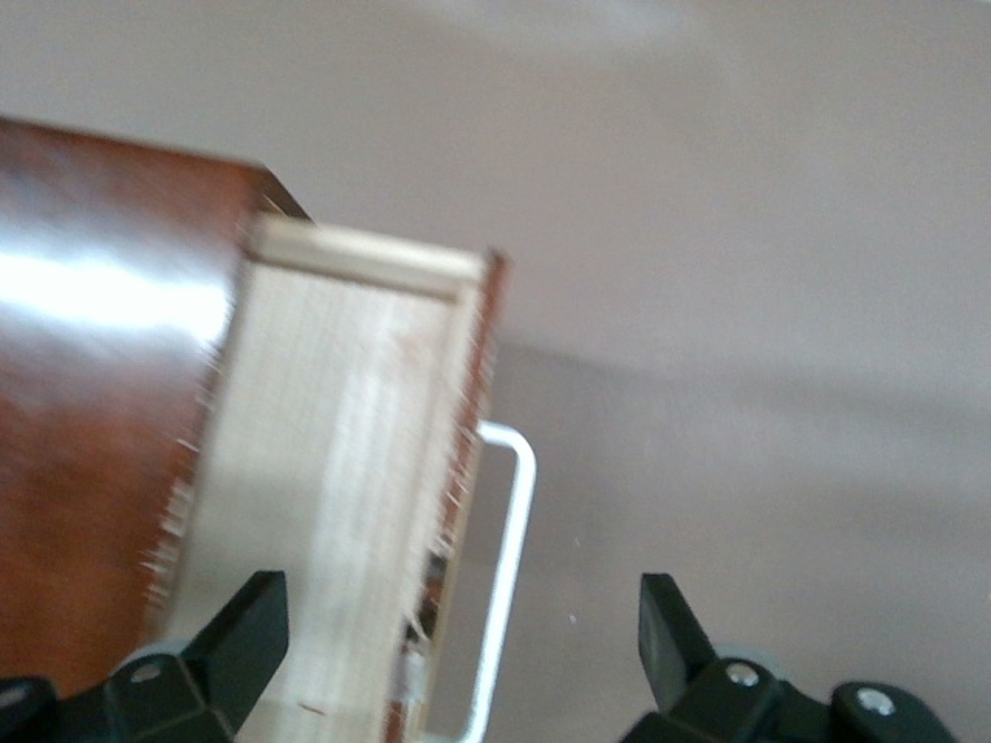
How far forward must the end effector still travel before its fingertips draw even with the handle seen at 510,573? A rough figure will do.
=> 27 cm
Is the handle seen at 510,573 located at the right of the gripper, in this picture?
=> yep
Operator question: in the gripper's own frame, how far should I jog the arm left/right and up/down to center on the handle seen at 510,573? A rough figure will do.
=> 2 cm to the right, 10 cm down
